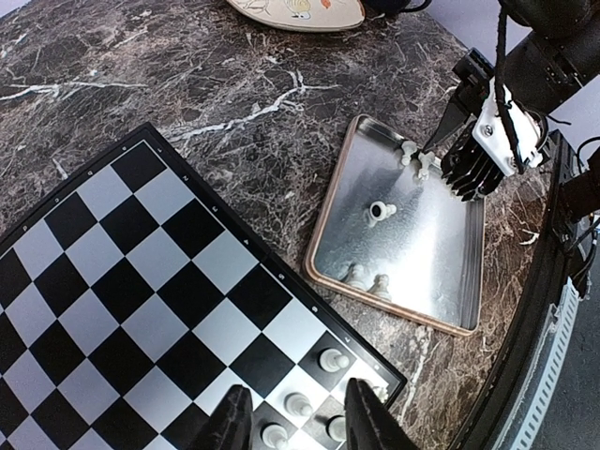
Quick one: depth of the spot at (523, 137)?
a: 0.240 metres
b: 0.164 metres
b
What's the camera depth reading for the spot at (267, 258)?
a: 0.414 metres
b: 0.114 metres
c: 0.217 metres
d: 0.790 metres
c
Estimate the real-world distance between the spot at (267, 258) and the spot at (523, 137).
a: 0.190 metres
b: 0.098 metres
a
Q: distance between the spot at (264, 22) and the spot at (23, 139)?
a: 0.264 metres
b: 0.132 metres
a
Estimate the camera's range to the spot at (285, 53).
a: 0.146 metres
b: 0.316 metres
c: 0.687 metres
b
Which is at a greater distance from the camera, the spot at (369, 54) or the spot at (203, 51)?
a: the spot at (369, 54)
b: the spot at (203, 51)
a
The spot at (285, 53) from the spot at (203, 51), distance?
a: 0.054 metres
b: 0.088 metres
b
